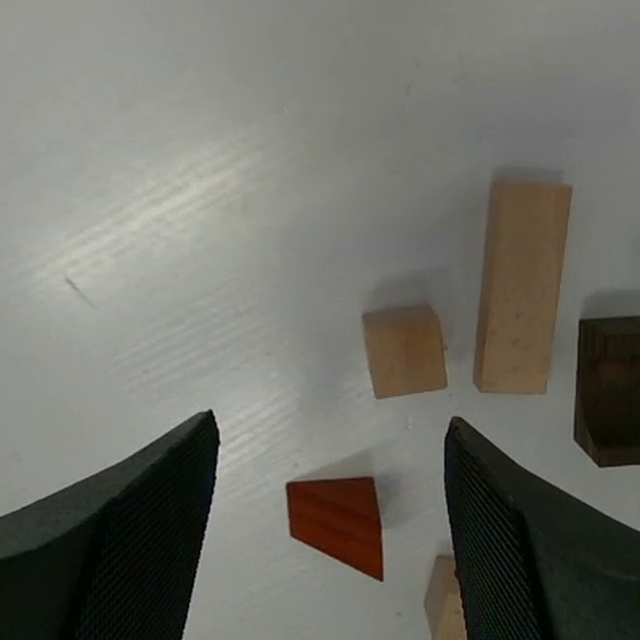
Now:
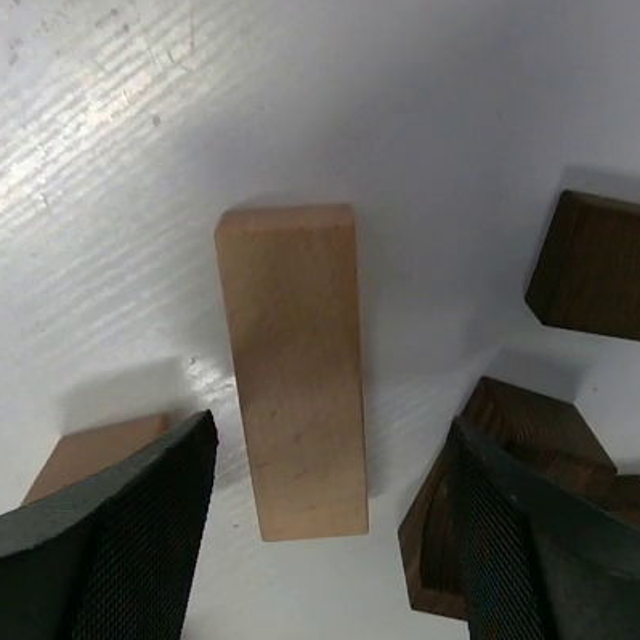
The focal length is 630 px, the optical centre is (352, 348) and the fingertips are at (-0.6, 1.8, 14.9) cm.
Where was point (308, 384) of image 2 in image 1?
[529, 282]
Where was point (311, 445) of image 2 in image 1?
[527, 318]
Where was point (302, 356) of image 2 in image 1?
[529, 265]
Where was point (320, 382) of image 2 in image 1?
[536, 282]
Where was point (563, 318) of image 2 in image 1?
out of view
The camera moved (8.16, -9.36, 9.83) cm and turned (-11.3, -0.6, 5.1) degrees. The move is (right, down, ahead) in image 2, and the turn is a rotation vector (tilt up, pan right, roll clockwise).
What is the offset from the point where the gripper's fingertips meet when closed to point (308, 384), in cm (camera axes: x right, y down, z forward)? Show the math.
In image 1: (529, 282)
Lens distortion: small
Without the rotation = (529, 282) rotated by (11.3, 0.6, -5.1) degrees = (532, 135)
Disparity in y = 135 - 384 = -249 px
Pixels from centre = 135 - 348 = -213 px
Depth = (focal length · move down - pixels from centre · move ahead) / disparity = (630 · (-9.36) - (-213) · 9.83) / (-249) = (-5896.8 - (-2093.79)) / (-249) = -3803.01 / (-249) = 15.3 cm
Right of the camera = (x - centre x) · depth / focal length = (308 - 352) · 15.3 / 630 = -1.1 cm
Down from the camera = (y - centre y) · depth / focal length = (384 - 348) · 15.3 / 630 = 0.9 cm
Offset = (right, down, depth) - fingertips = (-1.1, 0.9, 15.3) - (-0.6, 1.8, 14.9) = (-0.5, -0.9, 0.4) cm
Would closing now pinch that exact spot? maybe
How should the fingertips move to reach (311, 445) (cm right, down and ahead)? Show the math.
In image 1: (527, 318)
Lens distortion: small
Without the rotation = (527, 318) rotated by (11.3, 0.6, -5.1) degrees = (531, 174)
Disparity in y = 174 - 445 = -271 px
Pixels from centre = 174 - 348 = -174 px
Depth = (focal length · move down - pixels from centre · move ahead) / disparity = (630 · (-9.36) - (-174) · 9.83) / (-271) = (-5896.8 - (-1710.42)) / (-271) = -4186.38 / (-271) = 15.4 cm
Right of the camera = (x - centre x) · depth / focal length = (311 - 352) · 15.4 / 630 = -1.0 cm
Down from the camera = (y - centre y) · depth / focal length = (445 - 348) · 15.4 / 630 = 2.4 cm
Offset = (right, down, depth) - fingertips = (-1.0, 2.4, 15.4) - (-0.6, 1.8, 14.9) = (-0.4, 0.6, 0.5) cm
Would closing now pinch that exact spot? yes
